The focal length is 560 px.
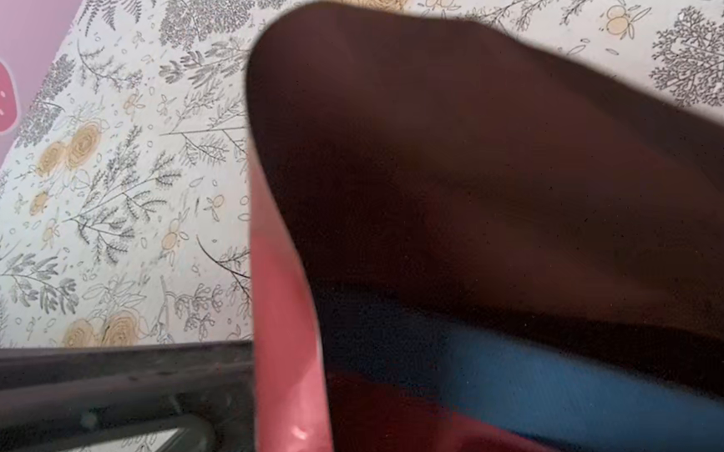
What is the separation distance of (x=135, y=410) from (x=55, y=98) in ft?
1.65

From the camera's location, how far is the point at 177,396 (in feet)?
0.38

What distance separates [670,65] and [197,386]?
22.9cm

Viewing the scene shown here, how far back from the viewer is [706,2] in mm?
234

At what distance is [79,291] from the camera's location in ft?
1.37

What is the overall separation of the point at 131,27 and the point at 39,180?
142mm

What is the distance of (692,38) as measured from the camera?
9.15 inches

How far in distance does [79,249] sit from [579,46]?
364mm

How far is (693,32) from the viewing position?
0.763ft

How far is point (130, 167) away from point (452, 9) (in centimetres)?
26.2

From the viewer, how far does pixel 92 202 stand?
450 mm

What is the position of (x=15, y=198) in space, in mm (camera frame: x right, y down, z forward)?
(-281, -22, 513)

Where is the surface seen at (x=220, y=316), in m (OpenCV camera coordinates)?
(-0.077, 0.047, 0.336)

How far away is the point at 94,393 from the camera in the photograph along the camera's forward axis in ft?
0.36

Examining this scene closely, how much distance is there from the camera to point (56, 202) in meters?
0.48

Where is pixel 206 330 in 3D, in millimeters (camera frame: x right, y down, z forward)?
(-85, 55, 339)

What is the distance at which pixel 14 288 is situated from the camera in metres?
0.47
